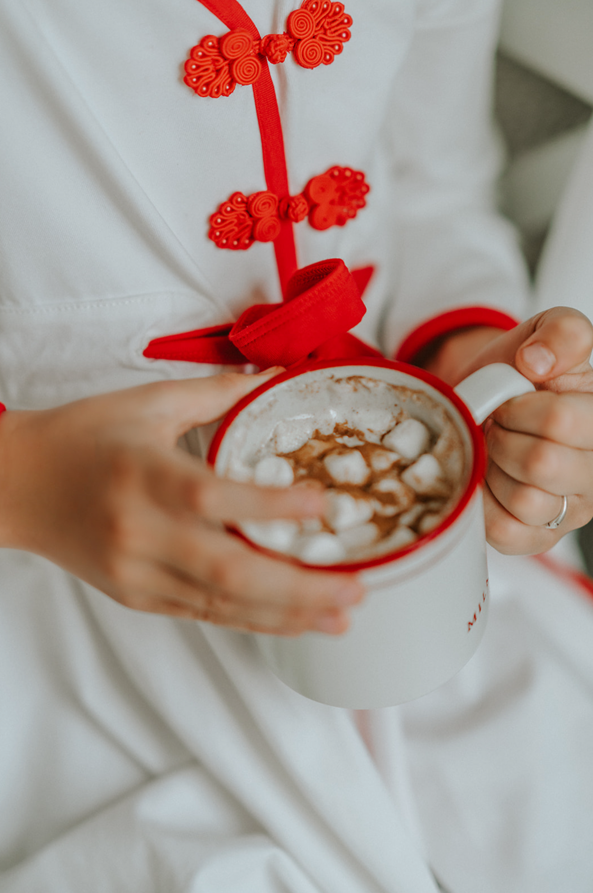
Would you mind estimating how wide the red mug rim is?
8.1 cm
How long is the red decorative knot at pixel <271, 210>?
6.6 cm
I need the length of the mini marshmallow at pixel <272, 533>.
1.7 cm
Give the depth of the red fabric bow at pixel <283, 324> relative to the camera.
31.7 cm
